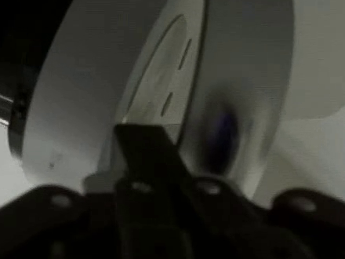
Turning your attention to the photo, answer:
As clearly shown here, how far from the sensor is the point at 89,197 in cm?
13.1

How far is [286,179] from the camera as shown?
3.788 feet

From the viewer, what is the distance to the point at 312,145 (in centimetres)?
104.0

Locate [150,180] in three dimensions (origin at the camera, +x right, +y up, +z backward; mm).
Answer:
(-5, -12, -135)

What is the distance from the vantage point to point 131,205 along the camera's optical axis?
0.121 m

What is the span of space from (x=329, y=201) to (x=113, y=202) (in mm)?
44

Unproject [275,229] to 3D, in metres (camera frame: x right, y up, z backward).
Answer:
(0.018, -0.018, -0.112)

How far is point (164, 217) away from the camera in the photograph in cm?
11.7

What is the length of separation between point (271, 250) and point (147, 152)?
0.053 m

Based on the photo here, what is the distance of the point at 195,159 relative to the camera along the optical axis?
0.609ft

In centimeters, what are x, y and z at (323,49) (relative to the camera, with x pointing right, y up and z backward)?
(8.7, 4.8, -37.0)

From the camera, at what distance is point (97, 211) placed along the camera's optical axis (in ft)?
0.418

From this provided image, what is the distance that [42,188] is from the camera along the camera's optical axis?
121 millimetres

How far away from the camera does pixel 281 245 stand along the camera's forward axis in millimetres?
108
